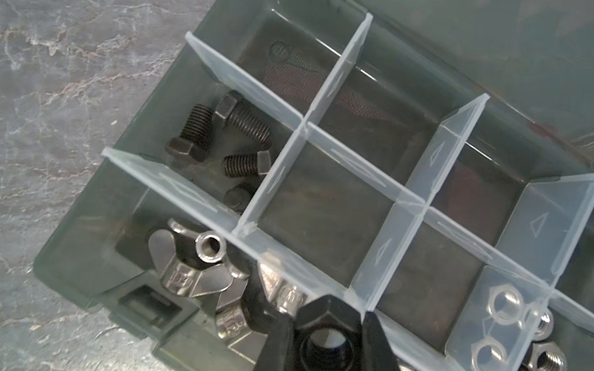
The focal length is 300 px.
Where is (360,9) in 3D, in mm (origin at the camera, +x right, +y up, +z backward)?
(36, 92, -157)

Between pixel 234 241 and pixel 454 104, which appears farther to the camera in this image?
pixel 454 104

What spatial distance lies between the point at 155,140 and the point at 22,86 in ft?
0.37

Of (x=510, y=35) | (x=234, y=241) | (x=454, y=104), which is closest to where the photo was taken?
(x=234, y=241)

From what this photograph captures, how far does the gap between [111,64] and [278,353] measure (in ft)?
0.71

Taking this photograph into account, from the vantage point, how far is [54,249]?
16.1 cm

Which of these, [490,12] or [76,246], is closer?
[76,246]

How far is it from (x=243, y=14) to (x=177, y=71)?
56 mm

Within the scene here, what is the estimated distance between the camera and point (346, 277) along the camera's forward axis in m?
0.20

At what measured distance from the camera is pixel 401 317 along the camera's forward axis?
19.4 cm

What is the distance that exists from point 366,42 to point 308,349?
15.8cm

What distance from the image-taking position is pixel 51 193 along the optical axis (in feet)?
0.69

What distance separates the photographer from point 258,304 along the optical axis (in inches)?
7.58

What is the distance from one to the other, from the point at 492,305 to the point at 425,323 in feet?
0.14

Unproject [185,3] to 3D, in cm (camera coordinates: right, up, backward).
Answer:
(-7.8, 12.1, -21.3)

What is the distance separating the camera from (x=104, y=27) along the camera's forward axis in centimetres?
21.5

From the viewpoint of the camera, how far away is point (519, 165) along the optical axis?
0.18 metres

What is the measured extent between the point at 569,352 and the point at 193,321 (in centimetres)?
23.9

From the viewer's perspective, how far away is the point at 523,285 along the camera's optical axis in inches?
5.90

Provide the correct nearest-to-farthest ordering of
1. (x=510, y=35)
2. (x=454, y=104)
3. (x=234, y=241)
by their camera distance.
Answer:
(x=234, y=241), (x=454, y=104), (x=510, y=35)

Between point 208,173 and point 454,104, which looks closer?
point 454,104

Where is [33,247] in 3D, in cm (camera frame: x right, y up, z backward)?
(-16.5, -3.6, -21.1)

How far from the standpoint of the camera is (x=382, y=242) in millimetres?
177
